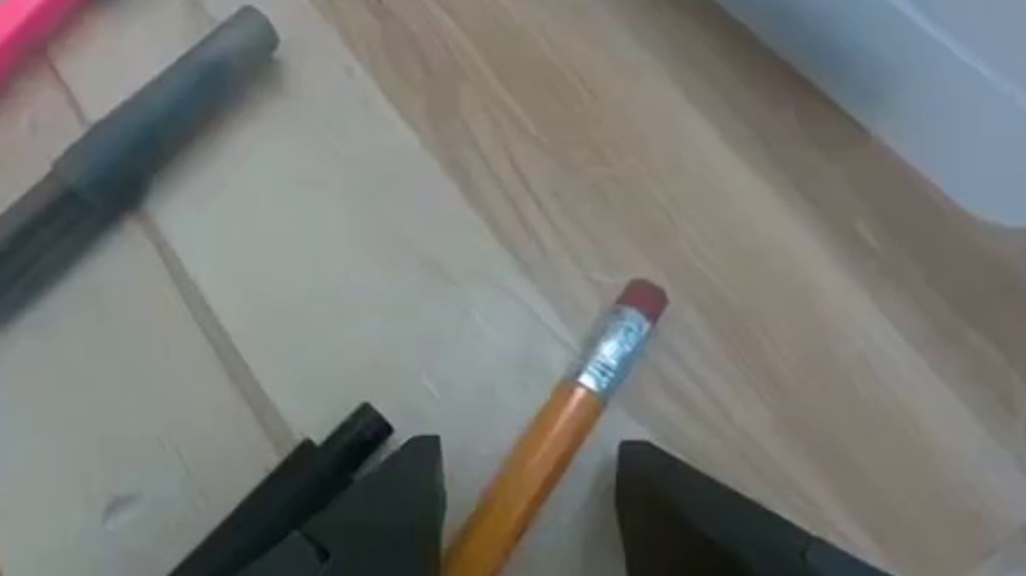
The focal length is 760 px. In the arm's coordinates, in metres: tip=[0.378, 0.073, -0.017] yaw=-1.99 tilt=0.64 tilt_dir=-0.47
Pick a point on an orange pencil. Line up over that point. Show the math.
Orange pencil: at (556, 448)
Where the gripper would land: (532, 467)
Error right in the image ≈ 0.003 m
Error up in the image ≈ 0.003 m
Image right, in the arm's axes = (cos(yaw), sin(yaw)) = (cos(-1.99), sin(-1.99)) = (-0.407, -0.913)
Image up, in the arm's axes = (-sin(yaw), cos(yaw)) = (0.913, -0.407)
Move = error right × image right + error up × image up = 0.003 × (-0.407, -0.913) + 0.003 × (0.913, -0.407) = (0.002, -0.004) m
Target = tip + move = (0.378, 0.073) + (0.002, -0.004) = (0.380, 0.069) m
Length of the move = √(0.002² + (-0.004)²) = 0.004 m
Lined up before the move (within 0.02 m)? 0.004 < 0.02, so yes
